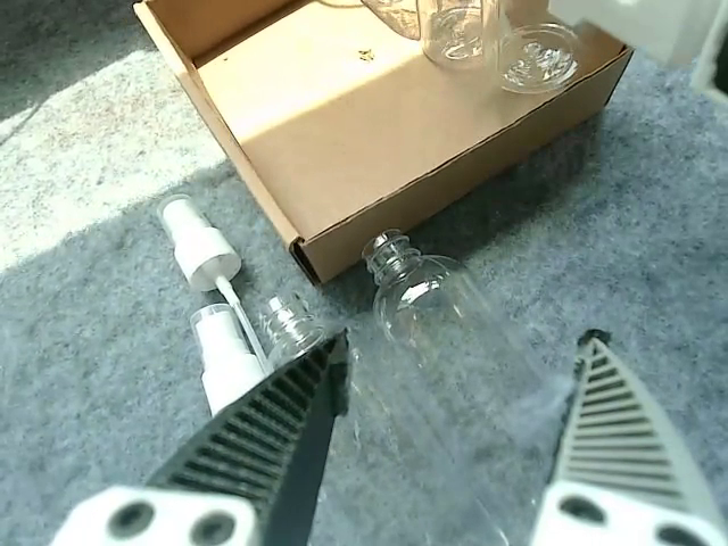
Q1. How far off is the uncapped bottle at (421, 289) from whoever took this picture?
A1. It's about 207 millimetres away.

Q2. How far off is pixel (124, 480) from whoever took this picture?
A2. It's about 197 millimetres away.

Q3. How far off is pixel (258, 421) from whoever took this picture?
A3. It's about 100 millimetres away.

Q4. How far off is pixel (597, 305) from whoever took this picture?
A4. It's about 196 millimetres away.

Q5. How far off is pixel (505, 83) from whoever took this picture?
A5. It's about 236 millimetres away.

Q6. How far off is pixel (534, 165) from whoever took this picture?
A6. It's about 220 millimetres away.

